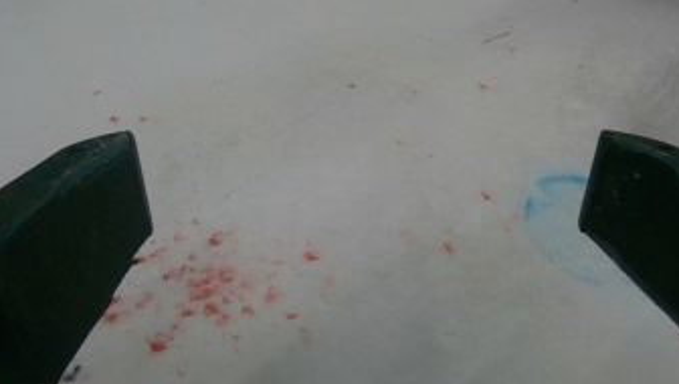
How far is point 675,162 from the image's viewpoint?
0.222 ft

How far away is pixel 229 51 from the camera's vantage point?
0.227 meters

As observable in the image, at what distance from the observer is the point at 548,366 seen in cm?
12.2

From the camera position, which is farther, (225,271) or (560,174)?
(560,174)

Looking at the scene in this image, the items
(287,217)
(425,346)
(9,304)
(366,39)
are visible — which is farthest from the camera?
(366,39)

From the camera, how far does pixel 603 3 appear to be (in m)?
0.277

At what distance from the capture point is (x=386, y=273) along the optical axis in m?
0.141

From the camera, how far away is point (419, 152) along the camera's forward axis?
179 millimetres

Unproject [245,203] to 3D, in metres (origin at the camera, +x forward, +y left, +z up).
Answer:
(0.160, 0.034, -0.004)

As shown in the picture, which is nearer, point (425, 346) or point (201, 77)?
point (425, 346)

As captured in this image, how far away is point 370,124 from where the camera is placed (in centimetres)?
19.0

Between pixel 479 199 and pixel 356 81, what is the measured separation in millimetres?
87

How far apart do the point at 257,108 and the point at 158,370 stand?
0.116 meters

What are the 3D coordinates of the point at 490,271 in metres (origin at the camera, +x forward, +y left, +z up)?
(0.142, -0.049, -0.026)

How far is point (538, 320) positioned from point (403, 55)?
0.149 meters

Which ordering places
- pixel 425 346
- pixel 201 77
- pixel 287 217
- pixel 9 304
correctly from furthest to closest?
pixel 201 77, pixel 287 217, pixel 425 346, pixel 9 304

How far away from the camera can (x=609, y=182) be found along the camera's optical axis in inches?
3.12

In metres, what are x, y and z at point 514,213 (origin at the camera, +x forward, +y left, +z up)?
(0.159, -0.063, -0.008)

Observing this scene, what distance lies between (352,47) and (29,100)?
156 millimetres

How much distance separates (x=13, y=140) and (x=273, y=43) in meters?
0.127

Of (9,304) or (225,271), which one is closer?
(9,304)

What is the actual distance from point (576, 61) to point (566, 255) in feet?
0.431

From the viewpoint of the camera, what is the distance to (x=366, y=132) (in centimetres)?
18.7
